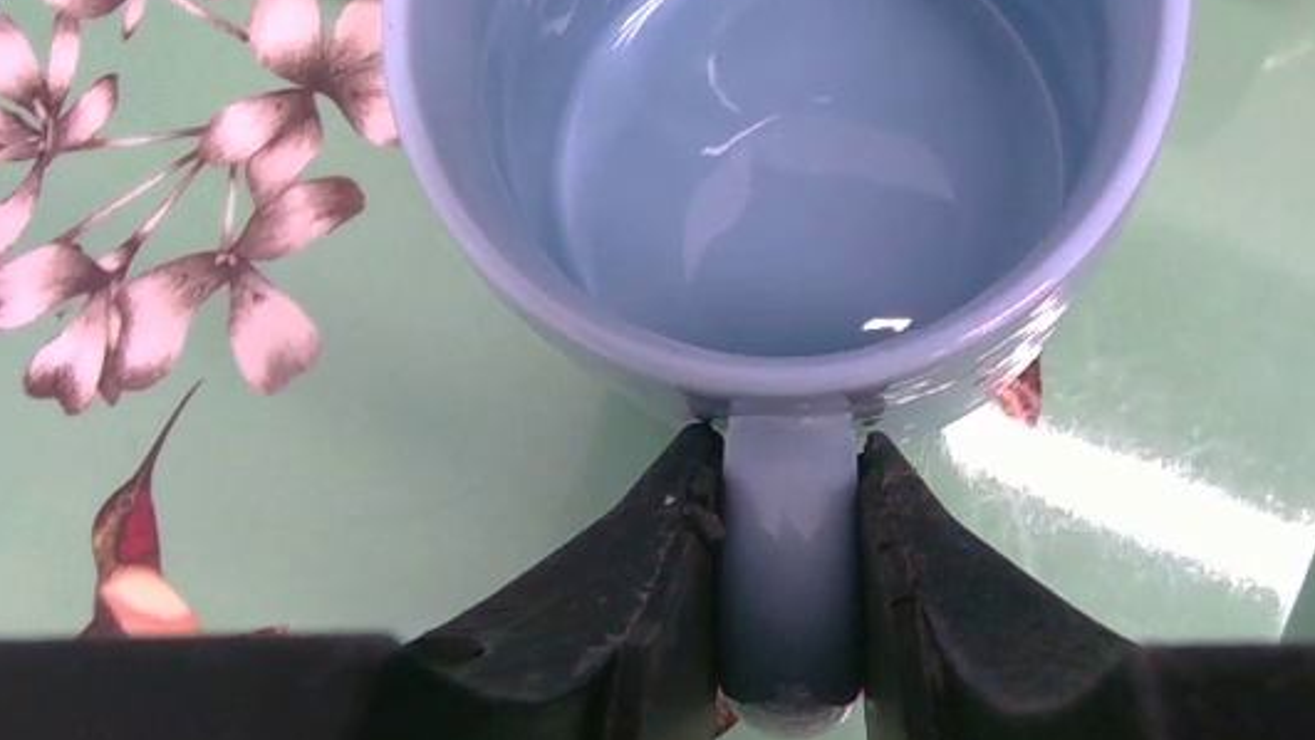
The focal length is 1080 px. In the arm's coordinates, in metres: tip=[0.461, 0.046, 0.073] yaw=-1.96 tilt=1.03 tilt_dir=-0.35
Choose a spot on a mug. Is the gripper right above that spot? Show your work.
Mug: pixel (783, 6)
Where the gripper would land: (788, 454)
Offset right in the picture ≈ -0.001 m
Offset up in the picture ≈ 0.066 m
Picture right, in the arm's axes = (cos(yaw), sin(yaw)) = (cos(-1.96), sin(-1.96)) = (-0.379, -0.925)
Picture up, in the arm's axes = (-sin(yaw), cos(yaw)) = (0.925, -0.379)
Move = offset right × picture right + offset up × picture up = -0.001 × (-0.379, -0.925) + 0.066 × (0.925, -0.379) = (0.061, -0.024) m
Goal = tip + move = (0.461, 0.046) + (0.061, -0.024) = (0.522, 0.022) m
Length of the move = √(0.061² + (-0.024)²) = 0.066 m
Lined up (within 0.02 m)? 0.066 ≥ 0.02, so no
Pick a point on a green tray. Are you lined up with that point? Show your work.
Green tray: pixel (1222, 491)
Where the gripper would land: (788, 454)
Offset right in the picture ≈ 0.075 m
Offset up in the picture ≈ -0.005 m
Picture right, in the arm's axes = (cos(yaw), sin(yaw)) = (cos(-1.96), sin(-1.96)) = (-0.379, -0.925)
Picture up, in the arm's axes = (-sin(yaw), cos(yaw)) = (0.925, -0.379)
Move = offset right × picture right + offset up × picture up = 0.075 × (-0.379, -0.925) + (-0.005) × (0.925, -0.379) = (-0.033, -0.067) m
Goal = tip + move = (0.461, 0.046) + (-0.033, -0.067) = (0.428, -0.021) m
Length of the move = √((-0.033)² + (-0.067)²) = 0.075 m
Lined up (within 0.02 m)? 0.075 ≥ 0.02, so no
